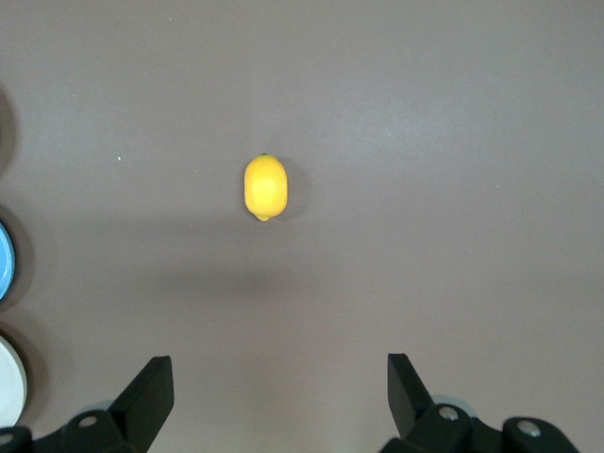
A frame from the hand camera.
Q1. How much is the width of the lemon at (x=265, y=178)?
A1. 5.7 cm.

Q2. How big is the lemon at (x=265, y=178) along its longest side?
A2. 9.0 cm.

